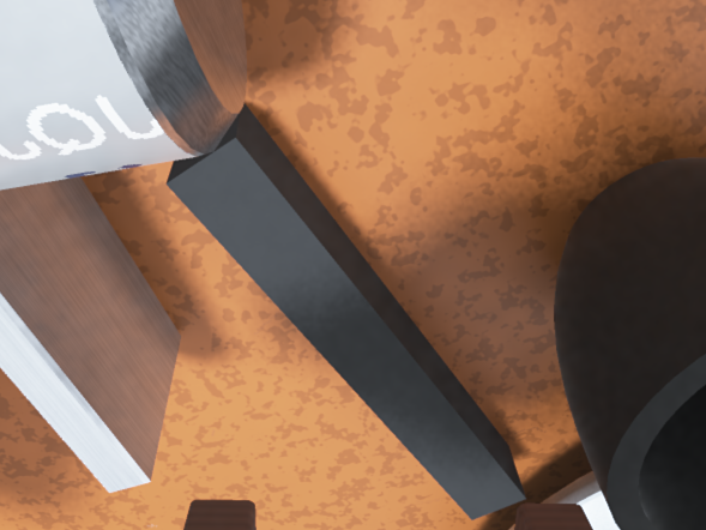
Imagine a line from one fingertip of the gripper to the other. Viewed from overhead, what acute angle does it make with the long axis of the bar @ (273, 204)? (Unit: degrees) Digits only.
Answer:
56
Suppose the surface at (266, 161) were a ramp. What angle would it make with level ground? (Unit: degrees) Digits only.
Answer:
90
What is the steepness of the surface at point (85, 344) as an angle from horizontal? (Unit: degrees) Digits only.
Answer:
90
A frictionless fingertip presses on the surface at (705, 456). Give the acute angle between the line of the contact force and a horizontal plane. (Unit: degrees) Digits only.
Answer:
4
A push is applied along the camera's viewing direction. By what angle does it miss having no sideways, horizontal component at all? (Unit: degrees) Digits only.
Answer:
35
